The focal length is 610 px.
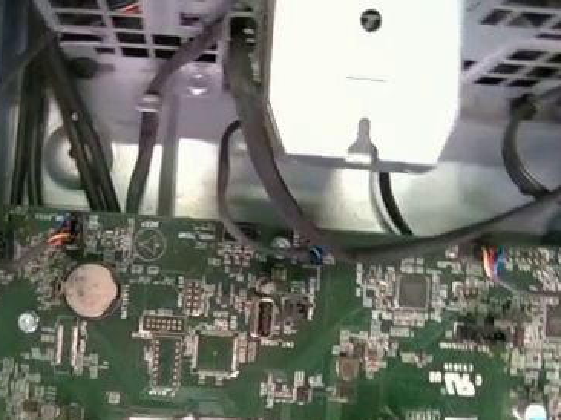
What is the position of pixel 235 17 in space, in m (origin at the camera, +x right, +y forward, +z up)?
(-0.013, 0.181, 0.055)

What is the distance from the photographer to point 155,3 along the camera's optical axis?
0.199m

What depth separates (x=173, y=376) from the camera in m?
0.224

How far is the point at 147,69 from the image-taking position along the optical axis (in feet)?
0.826

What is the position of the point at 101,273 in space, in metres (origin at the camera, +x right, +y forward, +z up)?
(-0.066, 0.220, -0.023)

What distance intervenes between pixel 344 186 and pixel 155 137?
0.080 metres

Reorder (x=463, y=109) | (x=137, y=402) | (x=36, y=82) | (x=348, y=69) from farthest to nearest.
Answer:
(x=463, y=109), (x=36, y=82), (x=137, y=402), (x=348, y=69)

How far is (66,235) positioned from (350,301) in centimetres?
10.9

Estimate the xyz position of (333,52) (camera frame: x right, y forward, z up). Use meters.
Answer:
(0.013, 0.161, 0.039)

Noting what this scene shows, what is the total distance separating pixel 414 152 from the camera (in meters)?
0.161

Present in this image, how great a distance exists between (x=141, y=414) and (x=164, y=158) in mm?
103

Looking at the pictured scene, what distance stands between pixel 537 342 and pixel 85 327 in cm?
17.5

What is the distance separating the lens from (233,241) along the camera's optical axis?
234mm

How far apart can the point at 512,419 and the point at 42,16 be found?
0.230 m

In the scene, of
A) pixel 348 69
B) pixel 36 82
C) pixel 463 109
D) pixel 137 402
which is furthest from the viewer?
pixel 463 109

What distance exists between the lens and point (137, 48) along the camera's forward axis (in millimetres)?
235

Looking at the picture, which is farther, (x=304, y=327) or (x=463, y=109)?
(x=463, y=109)

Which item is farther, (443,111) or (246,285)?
(246,285)

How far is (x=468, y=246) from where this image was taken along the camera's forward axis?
245mm

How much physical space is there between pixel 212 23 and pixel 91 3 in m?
0.040

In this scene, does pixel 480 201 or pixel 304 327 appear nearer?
pixel 304 327

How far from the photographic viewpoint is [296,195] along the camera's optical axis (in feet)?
0.832

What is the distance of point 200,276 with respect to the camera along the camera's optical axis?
0.231 meters
